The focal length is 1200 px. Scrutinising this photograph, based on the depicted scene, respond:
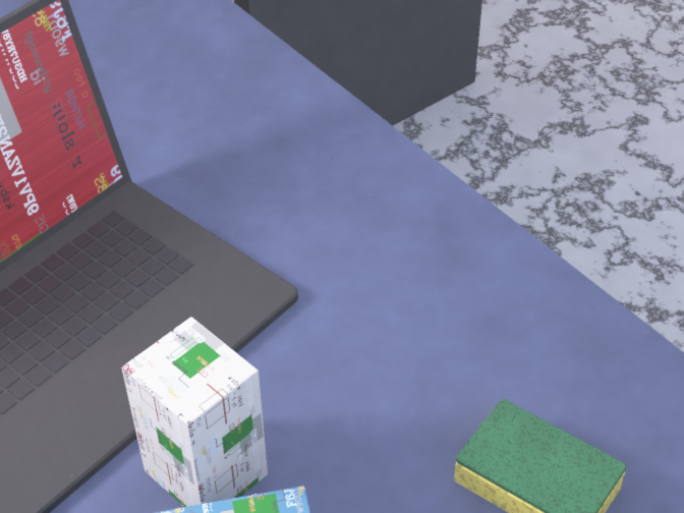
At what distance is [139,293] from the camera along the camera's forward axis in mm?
1080

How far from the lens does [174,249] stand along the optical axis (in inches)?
44.05

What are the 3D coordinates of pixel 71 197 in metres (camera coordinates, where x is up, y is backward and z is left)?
(0.056, -1.137, 0.259)

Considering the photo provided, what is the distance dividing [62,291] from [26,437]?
160mm

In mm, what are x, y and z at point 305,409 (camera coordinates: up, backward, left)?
(-129, -1005, 30)

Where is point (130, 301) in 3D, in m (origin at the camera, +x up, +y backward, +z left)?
(-0.041, -1.073, 0.190)

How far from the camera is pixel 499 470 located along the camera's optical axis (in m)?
0.924

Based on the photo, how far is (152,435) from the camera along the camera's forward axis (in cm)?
89.9

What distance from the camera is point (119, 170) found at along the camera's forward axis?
117.1 cm

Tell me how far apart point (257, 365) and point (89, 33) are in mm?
539

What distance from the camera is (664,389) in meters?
1.019

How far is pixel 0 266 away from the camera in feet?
3.605

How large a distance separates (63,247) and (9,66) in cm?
17.9

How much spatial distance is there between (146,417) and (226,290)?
219 millimetres

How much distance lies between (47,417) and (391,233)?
0.369m

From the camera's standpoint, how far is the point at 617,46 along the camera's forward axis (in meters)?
2.632

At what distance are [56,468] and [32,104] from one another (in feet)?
1.098

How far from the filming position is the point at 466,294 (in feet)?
3.589
